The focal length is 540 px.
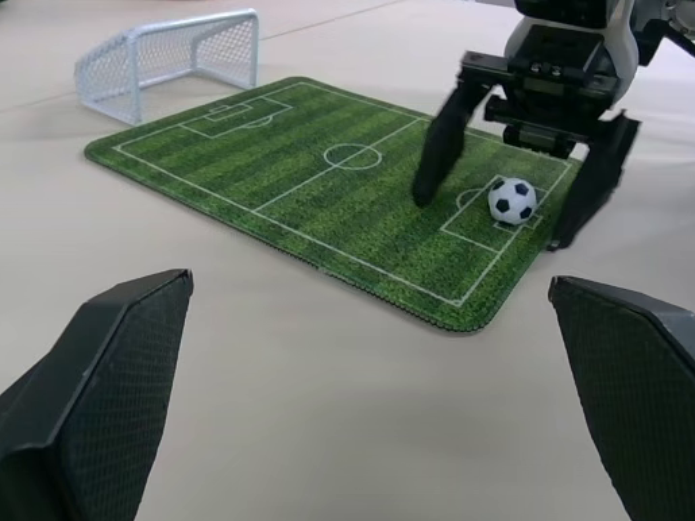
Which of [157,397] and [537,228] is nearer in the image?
[157,397]

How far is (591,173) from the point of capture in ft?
0.794

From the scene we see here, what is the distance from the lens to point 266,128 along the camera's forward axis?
328 millimetres

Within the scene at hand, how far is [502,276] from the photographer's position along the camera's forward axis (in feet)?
0.726

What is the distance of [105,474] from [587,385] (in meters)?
0.075

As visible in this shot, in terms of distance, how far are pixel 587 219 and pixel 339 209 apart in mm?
113

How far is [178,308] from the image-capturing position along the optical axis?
0.303 feet

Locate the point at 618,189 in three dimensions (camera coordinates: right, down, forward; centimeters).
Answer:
(15.4, -4.0, 30.4)

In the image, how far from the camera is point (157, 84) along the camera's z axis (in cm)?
38.1

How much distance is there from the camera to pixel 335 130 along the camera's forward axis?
1.100ft

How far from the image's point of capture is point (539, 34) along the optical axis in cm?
25.2

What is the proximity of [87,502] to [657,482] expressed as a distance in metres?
0.072

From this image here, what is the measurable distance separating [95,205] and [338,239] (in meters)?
0.115

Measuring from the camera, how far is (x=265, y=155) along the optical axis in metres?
0.297

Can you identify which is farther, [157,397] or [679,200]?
[679,200]

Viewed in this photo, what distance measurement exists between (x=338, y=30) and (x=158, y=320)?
548 mm

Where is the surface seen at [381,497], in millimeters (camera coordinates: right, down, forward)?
(9, 61, 136)

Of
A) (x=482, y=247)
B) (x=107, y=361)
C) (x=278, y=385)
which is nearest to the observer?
(x=107, y=361)

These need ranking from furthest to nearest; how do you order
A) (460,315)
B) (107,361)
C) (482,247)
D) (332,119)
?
(332,119)
(482,247)
(460,315)
(107,361)

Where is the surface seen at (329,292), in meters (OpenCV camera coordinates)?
(-0.007, 0.012, 0.207)

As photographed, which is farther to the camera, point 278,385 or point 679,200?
point 679,200

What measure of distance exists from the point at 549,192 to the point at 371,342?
6.18 inches

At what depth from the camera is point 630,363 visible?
7.7 cm
